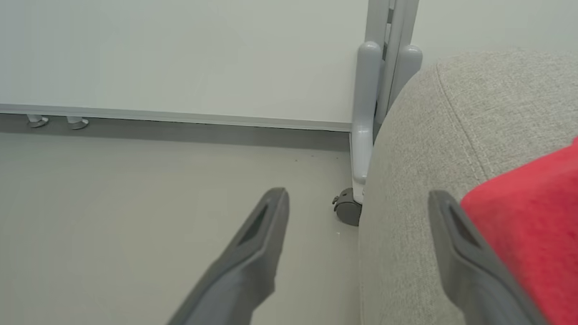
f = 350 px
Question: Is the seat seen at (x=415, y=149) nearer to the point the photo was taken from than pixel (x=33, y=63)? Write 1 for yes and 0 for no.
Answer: 1

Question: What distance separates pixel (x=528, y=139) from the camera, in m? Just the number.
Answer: 0.172

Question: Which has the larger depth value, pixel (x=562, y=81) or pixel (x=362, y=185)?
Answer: pixel (x=362, y=185)

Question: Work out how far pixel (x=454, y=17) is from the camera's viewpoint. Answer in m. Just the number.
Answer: 0.529

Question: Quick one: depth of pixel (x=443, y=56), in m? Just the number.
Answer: 0.568

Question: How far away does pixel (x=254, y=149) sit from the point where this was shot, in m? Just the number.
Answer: 0.737

